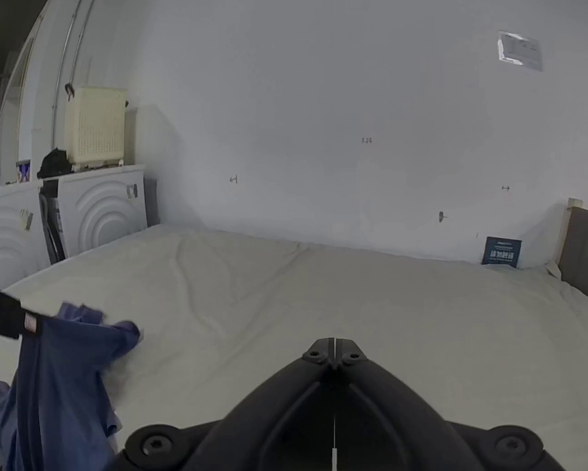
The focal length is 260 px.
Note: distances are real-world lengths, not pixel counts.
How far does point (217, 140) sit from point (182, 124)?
0.299m

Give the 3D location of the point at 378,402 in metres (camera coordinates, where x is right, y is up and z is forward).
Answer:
(0.024, -0.051, 0.064)

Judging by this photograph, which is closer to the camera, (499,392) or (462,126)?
(499,392)

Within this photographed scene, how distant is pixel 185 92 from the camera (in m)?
1.265

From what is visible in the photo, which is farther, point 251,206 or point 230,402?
point 251,206

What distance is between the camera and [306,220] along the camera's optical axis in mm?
1164

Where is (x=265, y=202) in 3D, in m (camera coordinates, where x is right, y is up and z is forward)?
(-0.137, 0.158, 1.223)

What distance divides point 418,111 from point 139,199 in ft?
4.973

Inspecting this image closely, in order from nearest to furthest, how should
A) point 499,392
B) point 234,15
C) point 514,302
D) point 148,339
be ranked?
1. point 499,392
2. point 148,339
3. point 514,302
4. point 234,15

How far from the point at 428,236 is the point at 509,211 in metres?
0.383

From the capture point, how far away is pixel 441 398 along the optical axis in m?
0.324

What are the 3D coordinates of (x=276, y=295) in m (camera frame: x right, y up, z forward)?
(-0.049, -0.160, 0.683)

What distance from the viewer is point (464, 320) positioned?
0.514 m

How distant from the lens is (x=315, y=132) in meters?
1.052

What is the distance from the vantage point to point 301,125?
106.6 centimetres

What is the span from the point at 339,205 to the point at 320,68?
2.042 ft

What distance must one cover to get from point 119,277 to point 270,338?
57.3cm

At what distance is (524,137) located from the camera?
27.74 inches

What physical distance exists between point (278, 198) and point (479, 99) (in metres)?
0.987

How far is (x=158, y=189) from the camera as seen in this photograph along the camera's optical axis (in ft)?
4.940

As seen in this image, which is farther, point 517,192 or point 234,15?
point 234,15

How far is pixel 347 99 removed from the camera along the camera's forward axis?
96.2 centimetres

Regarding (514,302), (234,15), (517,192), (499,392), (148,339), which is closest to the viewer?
(499,392)
